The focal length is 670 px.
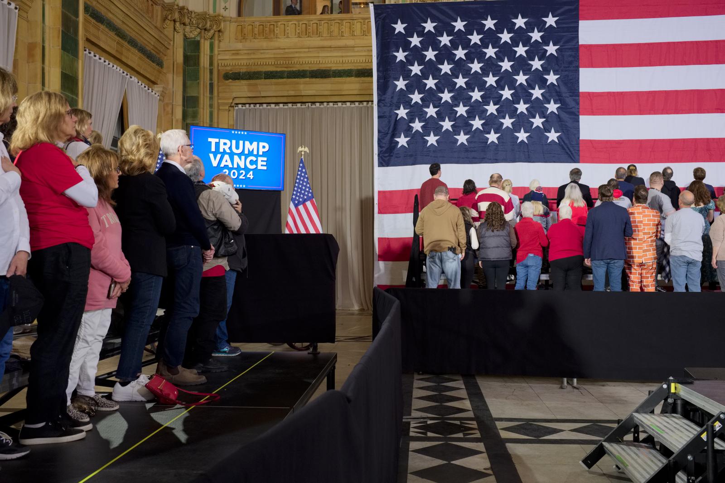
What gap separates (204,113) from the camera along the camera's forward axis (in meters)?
13.0

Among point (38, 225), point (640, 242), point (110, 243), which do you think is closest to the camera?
point (38, 225)

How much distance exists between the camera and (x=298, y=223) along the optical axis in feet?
29.2

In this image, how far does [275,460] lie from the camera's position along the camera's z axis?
114 centimetres

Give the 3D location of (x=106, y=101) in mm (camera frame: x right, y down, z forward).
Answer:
(-3936, -2151, 10297)

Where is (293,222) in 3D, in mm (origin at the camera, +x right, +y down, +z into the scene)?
(-916, -249, 8875)

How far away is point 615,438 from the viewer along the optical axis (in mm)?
3836

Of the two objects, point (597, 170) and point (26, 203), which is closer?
point (26, 203)

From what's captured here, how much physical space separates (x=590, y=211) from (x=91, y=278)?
5.82 meters

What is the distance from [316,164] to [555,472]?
35.4ft

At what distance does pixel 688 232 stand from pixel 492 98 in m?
3.78

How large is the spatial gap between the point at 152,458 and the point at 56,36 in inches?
293

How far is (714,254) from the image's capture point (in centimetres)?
758

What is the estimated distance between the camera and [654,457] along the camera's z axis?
3445 mm

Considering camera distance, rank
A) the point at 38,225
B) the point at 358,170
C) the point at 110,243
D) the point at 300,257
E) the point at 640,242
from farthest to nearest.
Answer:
1. the point at 358,170
2. the point at 640,242
3. the point at 300,257
4. the point at 110,243
5. the point at 38,225

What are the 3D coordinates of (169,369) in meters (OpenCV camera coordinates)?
(-1.15, 0.77, 4.01)

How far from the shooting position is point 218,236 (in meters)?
4.52

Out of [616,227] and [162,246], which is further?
[616,227]

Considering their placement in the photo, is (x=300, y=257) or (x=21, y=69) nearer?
(x=300, y=257)

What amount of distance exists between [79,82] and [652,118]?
8.24 meters

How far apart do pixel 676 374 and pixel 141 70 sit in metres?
9.52

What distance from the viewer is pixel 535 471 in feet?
12.1

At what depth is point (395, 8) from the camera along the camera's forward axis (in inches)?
403
